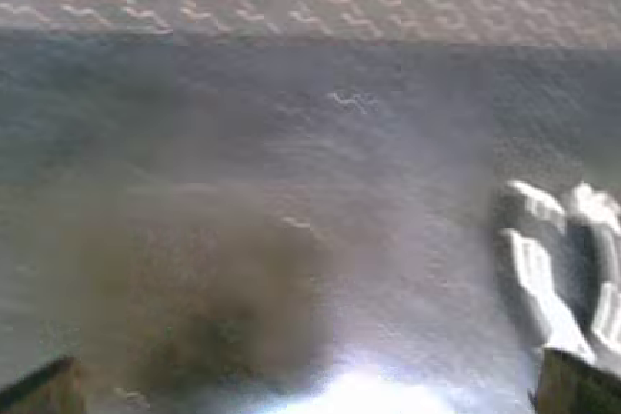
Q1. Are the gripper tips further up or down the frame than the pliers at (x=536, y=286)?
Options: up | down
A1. down

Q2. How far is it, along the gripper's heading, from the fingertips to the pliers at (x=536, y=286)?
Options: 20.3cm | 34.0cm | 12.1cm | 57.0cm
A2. 12.1cm

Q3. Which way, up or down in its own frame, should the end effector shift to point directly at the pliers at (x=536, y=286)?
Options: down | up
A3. down

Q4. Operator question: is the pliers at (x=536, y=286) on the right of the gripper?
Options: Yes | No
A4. Yes

